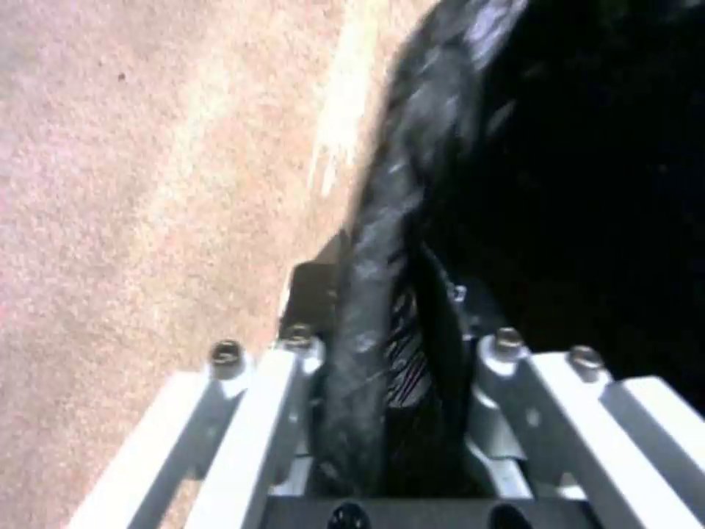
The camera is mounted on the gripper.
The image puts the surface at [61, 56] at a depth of 337 mm.
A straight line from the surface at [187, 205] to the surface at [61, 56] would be 154 mm long.
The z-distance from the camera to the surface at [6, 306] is 308 mm.
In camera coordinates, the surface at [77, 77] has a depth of 336 mm.
